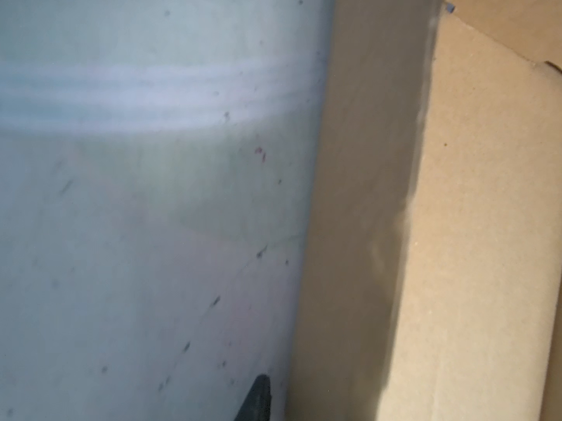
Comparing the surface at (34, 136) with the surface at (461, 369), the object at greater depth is the surface at (461, 369).
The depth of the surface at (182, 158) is 4 in.
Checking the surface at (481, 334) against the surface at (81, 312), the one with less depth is the surface at (81, 312).
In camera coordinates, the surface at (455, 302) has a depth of 5 in.
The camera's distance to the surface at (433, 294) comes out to 5 in.
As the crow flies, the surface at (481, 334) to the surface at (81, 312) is 7 in.
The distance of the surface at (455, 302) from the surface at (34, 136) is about 7 in.
